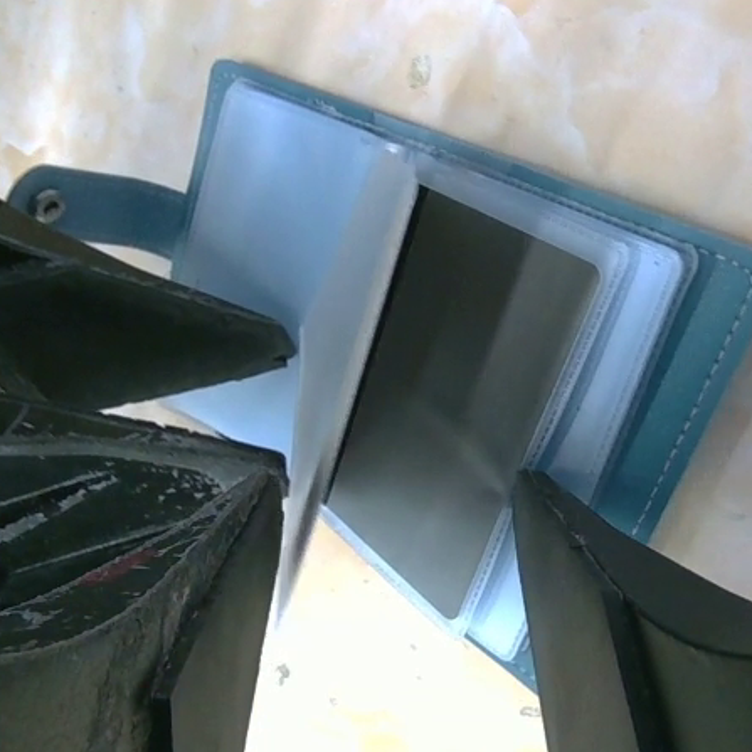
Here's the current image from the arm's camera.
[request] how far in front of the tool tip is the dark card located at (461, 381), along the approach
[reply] Approximately 2.8cm
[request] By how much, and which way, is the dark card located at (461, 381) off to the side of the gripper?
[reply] 1.4cm to the right
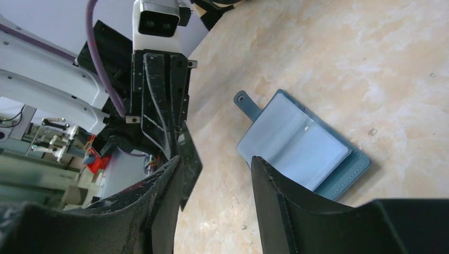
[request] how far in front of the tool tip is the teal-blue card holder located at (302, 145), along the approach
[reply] Approximately 6.1cm
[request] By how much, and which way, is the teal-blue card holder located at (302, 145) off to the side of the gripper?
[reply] 8.6cm to the right
